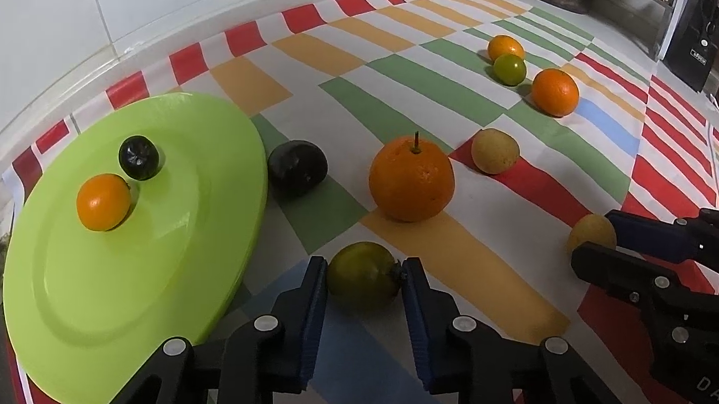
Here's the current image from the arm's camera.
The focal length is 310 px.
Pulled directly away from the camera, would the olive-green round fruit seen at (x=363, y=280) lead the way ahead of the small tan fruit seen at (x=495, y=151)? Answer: No.
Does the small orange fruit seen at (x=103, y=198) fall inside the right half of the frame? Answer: No.
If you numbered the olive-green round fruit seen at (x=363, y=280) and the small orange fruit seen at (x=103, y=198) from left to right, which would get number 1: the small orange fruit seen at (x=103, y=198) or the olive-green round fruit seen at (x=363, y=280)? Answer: The small orange fruit.
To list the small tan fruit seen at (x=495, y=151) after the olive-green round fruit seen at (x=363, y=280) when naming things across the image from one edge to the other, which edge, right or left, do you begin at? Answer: Left.
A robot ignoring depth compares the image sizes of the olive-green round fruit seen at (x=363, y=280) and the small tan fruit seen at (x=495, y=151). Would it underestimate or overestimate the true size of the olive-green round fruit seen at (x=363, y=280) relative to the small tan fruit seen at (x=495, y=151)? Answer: Overestimate.
